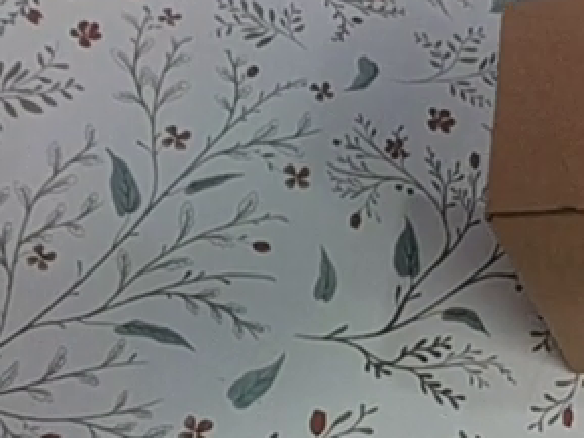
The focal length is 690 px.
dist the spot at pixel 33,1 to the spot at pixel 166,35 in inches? 3.1
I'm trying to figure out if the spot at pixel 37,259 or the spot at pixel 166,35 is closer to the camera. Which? spot at pixel 37,259
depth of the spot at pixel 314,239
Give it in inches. 13.0
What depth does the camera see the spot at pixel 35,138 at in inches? 12.5
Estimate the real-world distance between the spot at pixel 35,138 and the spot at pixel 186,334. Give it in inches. 4.8
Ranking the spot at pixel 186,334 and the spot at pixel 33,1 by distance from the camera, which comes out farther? spot at pixel 33,1
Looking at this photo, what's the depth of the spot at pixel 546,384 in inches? 12.9
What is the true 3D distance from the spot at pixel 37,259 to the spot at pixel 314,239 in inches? 5.1
